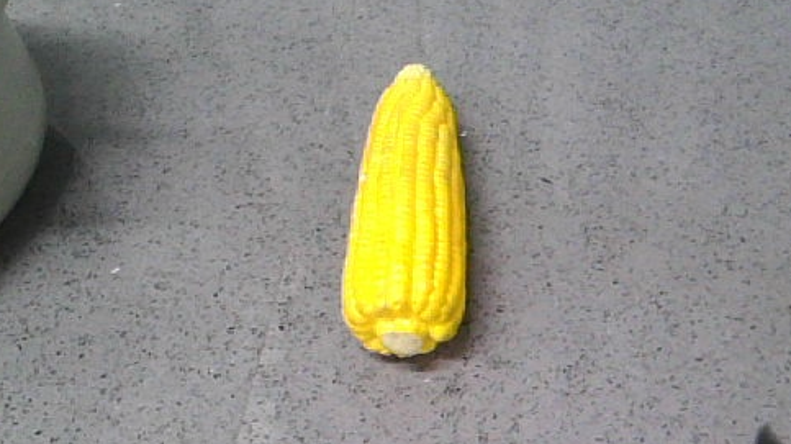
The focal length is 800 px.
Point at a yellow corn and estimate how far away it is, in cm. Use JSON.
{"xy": [406, 243], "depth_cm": 32.7}
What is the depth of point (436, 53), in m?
0.489
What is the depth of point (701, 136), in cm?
43.4
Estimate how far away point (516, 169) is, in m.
0.422
